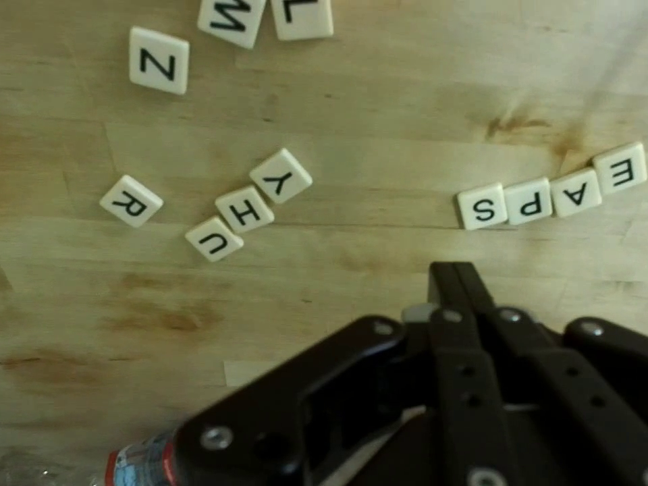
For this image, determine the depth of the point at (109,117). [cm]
19.2
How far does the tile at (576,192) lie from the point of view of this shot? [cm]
19.9
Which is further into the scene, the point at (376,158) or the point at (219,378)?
point at (219,378)
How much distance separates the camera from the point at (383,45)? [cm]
17.1
